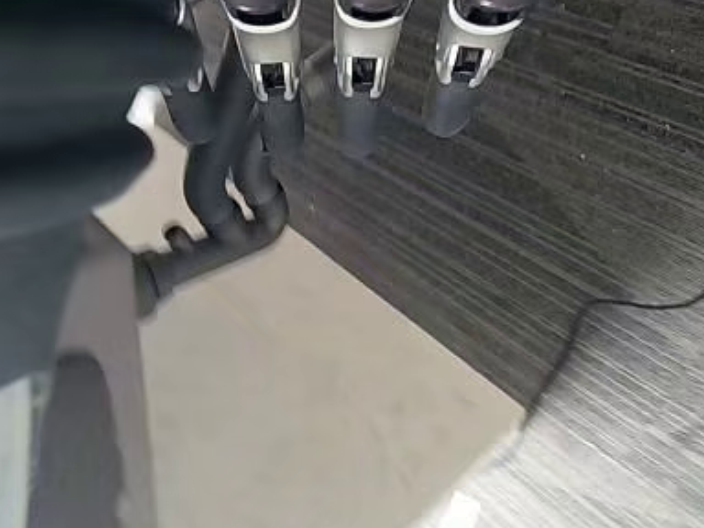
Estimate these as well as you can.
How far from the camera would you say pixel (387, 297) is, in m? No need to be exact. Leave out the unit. 1.05
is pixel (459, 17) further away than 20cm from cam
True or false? False.
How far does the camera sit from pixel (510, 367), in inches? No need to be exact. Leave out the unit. 36
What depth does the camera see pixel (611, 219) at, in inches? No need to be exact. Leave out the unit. 28
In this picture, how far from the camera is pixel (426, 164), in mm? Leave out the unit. 871
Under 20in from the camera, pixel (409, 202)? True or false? False.
